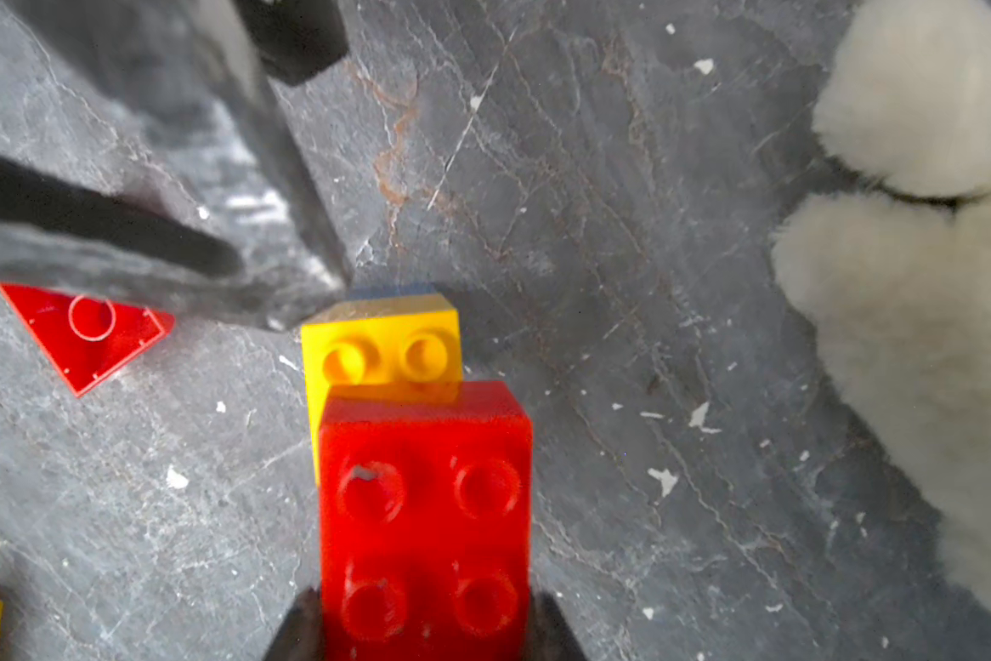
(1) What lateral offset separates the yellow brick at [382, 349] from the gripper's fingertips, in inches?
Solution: left by 0.4 in
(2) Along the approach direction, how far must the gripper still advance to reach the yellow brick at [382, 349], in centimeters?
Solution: 2.6 cm
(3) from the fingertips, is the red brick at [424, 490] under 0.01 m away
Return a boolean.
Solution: false
